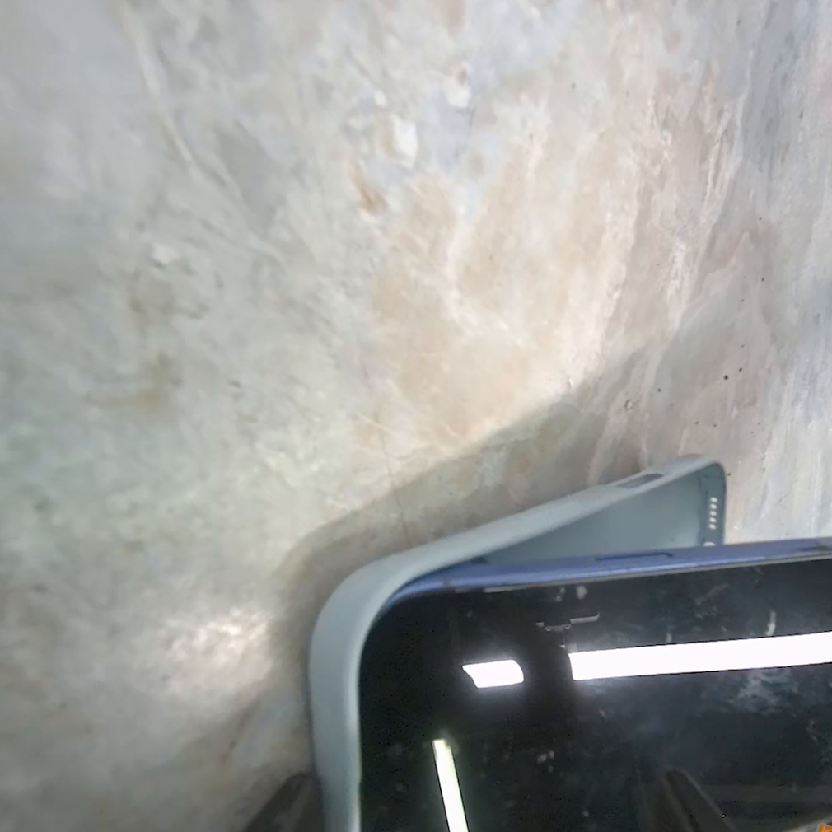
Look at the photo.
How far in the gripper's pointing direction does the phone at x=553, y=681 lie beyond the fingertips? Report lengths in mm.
18 millimeters.
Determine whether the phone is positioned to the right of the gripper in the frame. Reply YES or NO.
YES.
